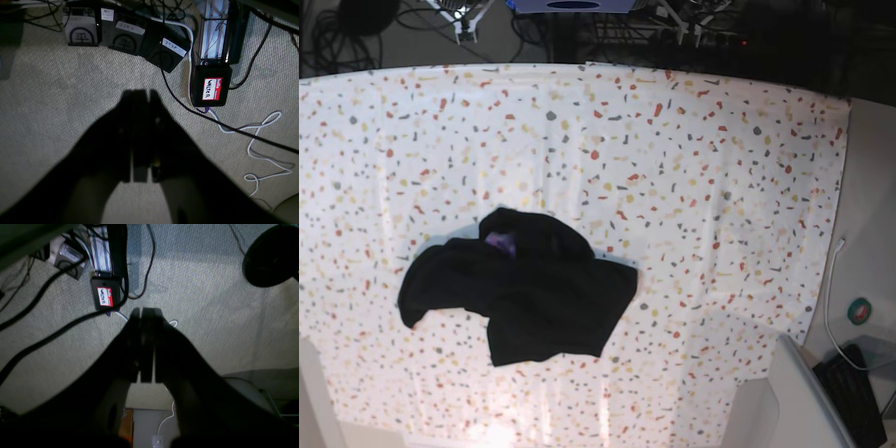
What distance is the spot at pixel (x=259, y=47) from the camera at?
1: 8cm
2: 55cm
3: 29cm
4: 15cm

3: 29cm

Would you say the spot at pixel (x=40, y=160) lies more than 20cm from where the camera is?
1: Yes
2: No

1: Yes

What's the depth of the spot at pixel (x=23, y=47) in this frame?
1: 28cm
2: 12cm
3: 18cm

1: 28cm

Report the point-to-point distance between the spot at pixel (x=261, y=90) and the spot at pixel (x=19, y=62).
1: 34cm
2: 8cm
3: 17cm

1: 34cm

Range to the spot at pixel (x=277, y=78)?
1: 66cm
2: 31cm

2: 31cm

